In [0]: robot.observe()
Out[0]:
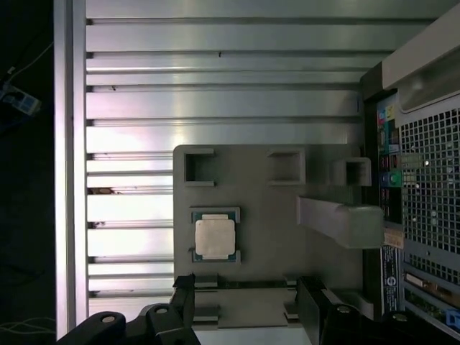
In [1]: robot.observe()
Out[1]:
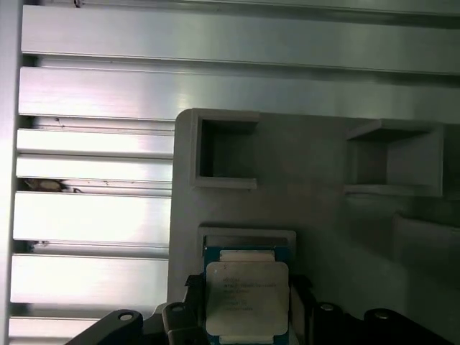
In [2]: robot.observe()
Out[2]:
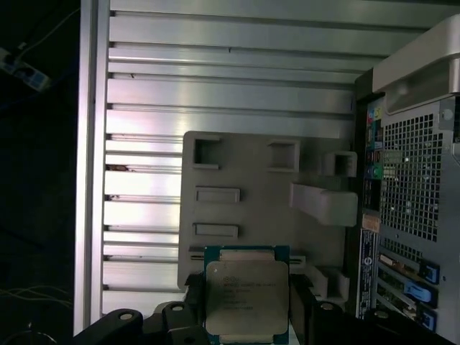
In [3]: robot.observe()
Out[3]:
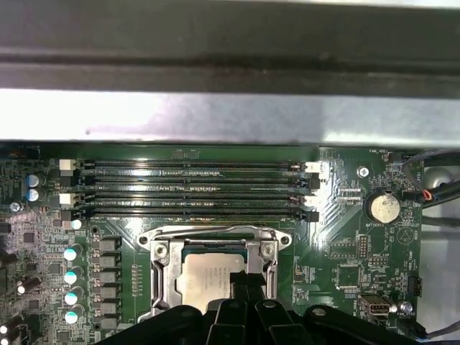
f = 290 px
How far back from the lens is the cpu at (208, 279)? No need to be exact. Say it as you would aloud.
nineteen centimetres

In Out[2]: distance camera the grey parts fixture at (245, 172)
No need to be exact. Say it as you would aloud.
thirty-six centimetres

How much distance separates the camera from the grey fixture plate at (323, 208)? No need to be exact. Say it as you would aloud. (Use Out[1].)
eighteen centimetres

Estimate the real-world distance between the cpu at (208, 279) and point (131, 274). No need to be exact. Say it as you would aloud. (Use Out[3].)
five centimetres

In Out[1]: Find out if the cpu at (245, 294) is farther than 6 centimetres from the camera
yes

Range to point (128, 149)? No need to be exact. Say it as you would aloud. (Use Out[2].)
thirty-seven centimetres

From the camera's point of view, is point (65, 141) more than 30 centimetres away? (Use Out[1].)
no

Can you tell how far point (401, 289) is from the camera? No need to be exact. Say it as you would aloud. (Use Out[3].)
twenty centimetres

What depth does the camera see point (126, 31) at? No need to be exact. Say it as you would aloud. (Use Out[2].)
thirty-six centimetres

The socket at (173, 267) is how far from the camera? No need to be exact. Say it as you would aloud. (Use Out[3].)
nineteen centimetres

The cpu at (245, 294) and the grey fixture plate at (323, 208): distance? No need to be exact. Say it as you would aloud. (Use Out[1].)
seven centimetres

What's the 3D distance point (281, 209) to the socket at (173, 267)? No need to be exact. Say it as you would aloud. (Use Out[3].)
eight centimetres

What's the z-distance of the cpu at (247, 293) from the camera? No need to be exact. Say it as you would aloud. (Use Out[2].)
fourteen centimetres

